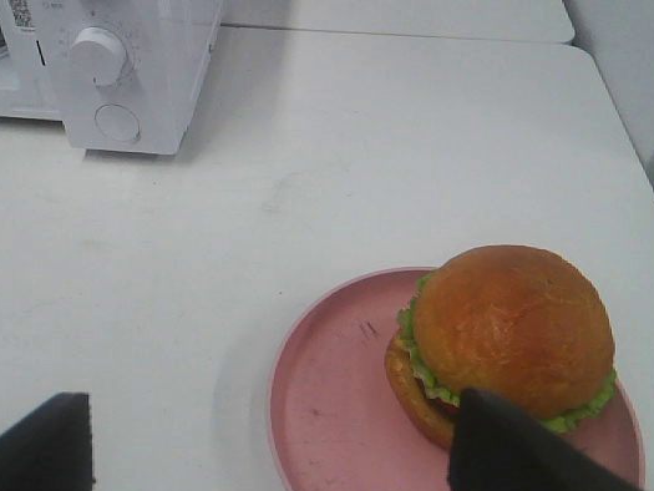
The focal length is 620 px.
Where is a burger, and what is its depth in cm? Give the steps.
Location: (508, 338)
Edge pixels: (386, 360), (611, 327)
Apparent size = √((611 - 386)² + (360 - 327)²) = 227 px
True size ≈ 12.4 cm
Depth = focal length × true size / apparent size = 620 × 12.4 / 227 = 33.9 cm
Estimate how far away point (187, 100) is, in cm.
53.8
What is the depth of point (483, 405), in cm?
10.8
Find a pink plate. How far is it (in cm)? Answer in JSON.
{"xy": [340, 436], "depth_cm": 37.2}
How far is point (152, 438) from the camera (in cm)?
37.6
